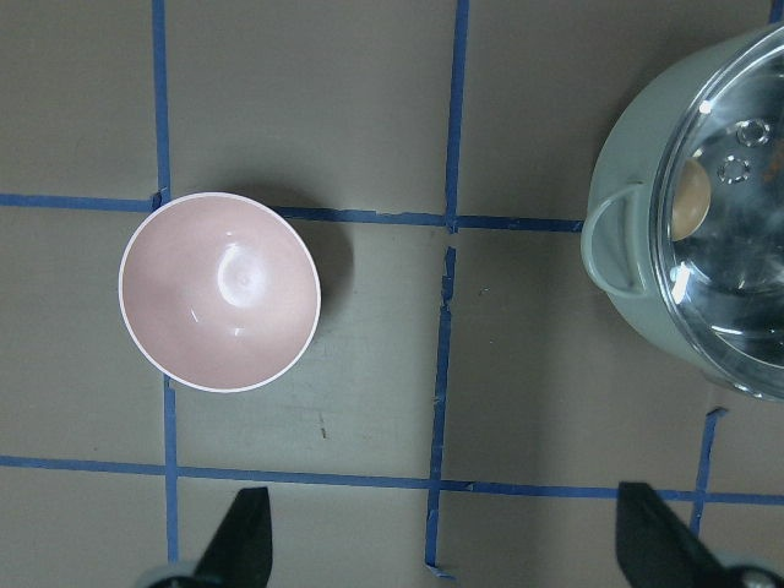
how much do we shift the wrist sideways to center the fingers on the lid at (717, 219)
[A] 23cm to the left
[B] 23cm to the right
[B]
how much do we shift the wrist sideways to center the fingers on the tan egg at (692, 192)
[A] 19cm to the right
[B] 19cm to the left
[A]
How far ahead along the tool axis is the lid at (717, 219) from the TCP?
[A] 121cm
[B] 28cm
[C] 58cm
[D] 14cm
[B]
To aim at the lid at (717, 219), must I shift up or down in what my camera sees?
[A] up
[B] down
[A]
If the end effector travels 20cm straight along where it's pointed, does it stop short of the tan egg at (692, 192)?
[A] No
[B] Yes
[B]
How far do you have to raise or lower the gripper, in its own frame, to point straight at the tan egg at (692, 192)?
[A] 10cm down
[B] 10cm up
[B]
